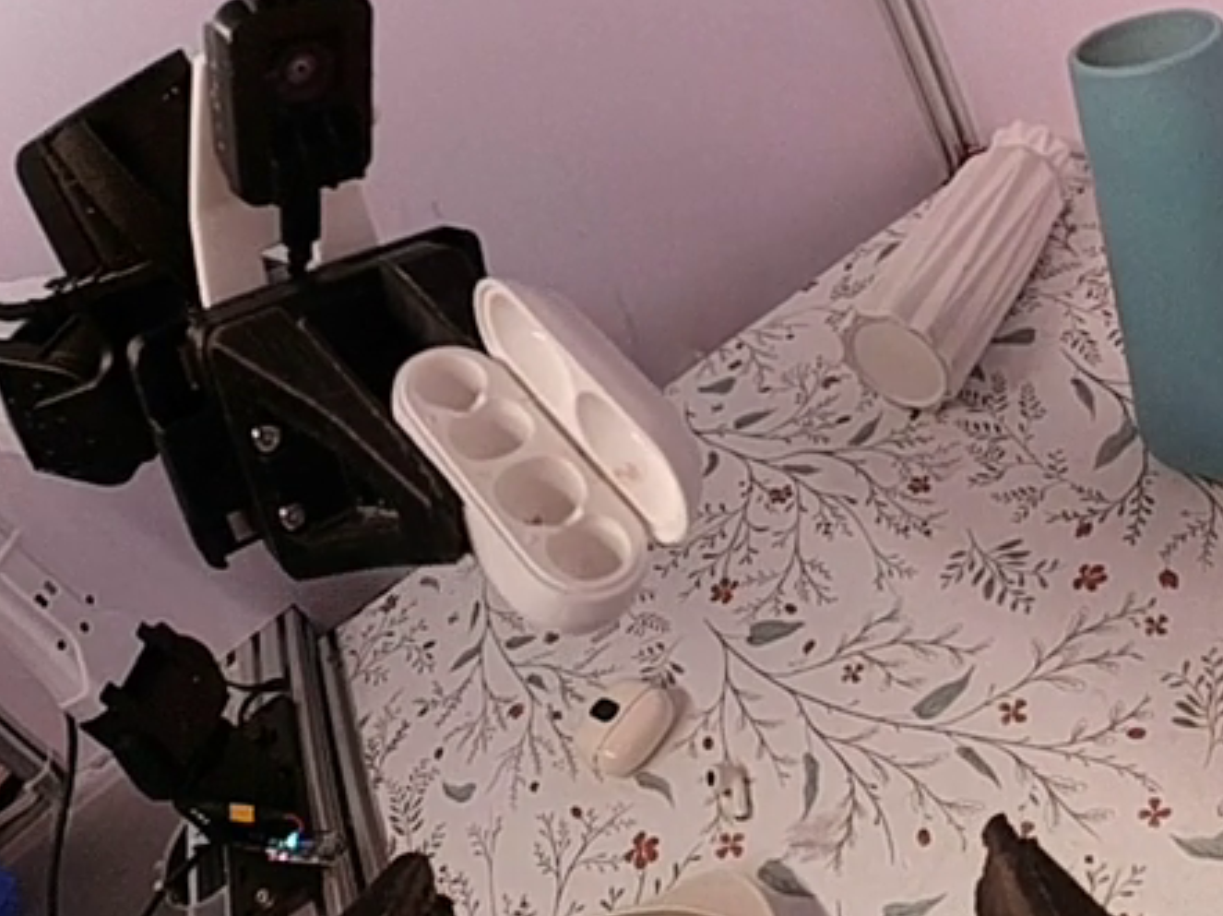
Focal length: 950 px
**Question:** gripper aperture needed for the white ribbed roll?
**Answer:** 3.0 inches.

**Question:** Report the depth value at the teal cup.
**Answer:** 14.4 inches.

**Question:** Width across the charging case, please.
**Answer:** 1.7 inches.

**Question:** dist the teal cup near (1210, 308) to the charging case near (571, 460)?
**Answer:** 12.4 inches.

